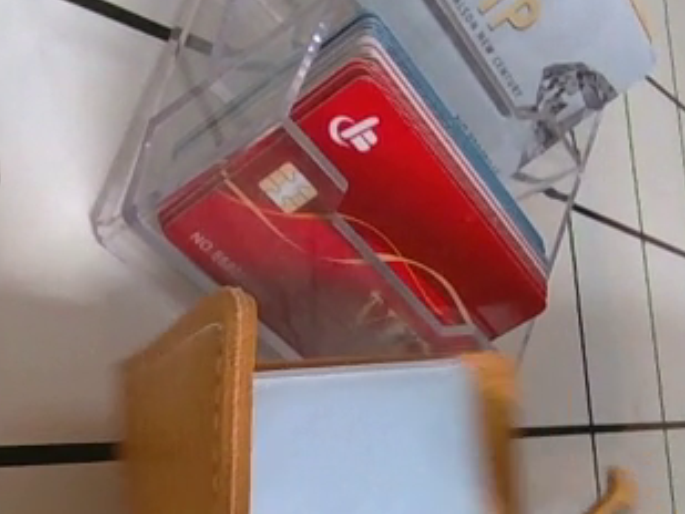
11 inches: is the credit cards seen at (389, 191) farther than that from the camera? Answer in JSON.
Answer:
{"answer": false}
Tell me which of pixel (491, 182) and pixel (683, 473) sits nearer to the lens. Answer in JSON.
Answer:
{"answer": "pixel (491, 182)"}
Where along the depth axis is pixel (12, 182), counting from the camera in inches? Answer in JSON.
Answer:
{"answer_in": 6.7}
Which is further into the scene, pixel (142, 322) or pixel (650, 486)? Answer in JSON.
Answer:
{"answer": "pixel (650, 486)"}
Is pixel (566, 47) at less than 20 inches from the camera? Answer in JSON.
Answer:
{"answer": true}
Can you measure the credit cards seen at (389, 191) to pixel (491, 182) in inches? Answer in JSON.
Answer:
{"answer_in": 1.3}
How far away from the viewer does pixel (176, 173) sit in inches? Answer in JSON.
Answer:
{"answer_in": 7.3}
